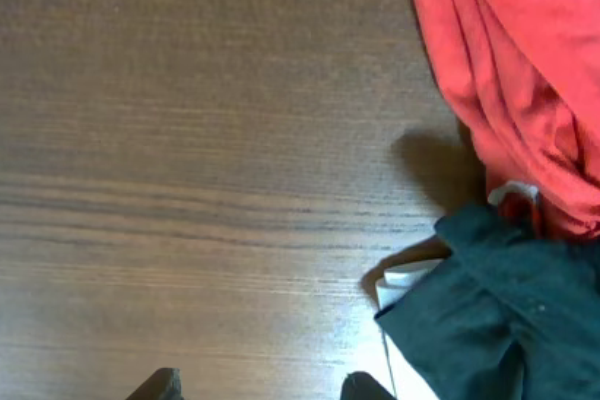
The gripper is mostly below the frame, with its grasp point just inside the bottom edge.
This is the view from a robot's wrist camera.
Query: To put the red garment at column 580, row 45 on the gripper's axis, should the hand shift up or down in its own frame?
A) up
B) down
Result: A
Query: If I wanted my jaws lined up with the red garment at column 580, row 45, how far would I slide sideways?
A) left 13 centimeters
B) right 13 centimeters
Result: B
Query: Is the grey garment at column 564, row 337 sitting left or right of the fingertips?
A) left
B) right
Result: B
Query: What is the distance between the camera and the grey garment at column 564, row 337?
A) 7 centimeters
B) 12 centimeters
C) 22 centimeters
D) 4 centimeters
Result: C
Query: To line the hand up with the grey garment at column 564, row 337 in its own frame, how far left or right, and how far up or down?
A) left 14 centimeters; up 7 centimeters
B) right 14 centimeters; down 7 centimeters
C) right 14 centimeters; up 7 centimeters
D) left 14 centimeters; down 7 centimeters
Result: B
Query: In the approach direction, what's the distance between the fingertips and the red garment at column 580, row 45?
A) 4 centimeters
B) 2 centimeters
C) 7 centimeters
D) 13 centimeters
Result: D
